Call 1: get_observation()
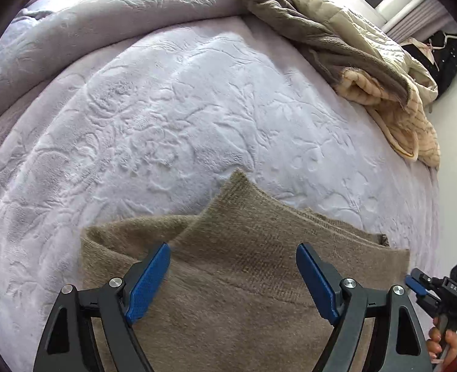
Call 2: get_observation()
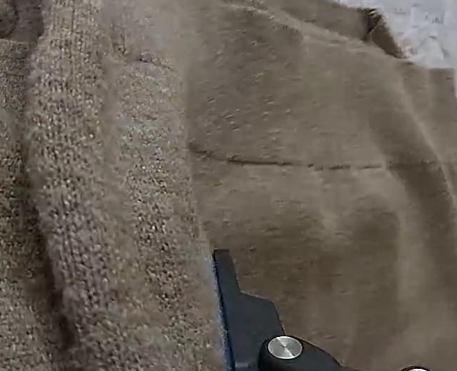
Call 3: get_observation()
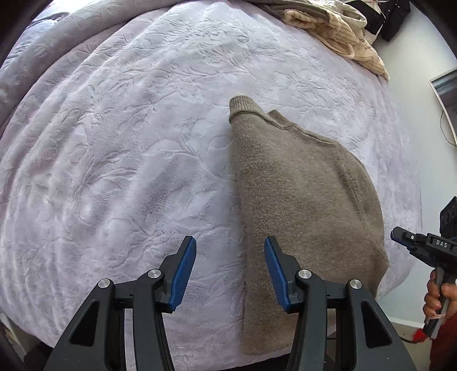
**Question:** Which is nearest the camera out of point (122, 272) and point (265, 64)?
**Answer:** point (122, 272)

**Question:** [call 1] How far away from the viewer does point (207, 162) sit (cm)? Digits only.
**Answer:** 15.6

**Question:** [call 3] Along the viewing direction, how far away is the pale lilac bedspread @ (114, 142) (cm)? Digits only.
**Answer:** 16.7

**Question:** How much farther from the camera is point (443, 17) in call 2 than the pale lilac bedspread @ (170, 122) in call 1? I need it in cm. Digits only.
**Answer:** 22.5

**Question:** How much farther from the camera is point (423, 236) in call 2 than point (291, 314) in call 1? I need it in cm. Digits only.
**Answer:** 14.3

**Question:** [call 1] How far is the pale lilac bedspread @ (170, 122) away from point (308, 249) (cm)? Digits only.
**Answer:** 14.9

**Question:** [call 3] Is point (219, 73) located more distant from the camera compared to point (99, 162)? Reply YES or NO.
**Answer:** YES.

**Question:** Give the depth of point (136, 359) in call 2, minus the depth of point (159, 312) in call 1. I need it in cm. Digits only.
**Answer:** -3.7

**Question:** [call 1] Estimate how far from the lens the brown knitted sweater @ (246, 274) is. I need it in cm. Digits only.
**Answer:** 12.9

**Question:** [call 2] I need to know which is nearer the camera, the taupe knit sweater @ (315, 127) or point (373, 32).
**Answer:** taupe knit sweater @ (315, 127)

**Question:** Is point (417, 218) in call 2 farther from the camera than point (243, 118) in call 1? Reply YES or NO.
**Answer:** YES.

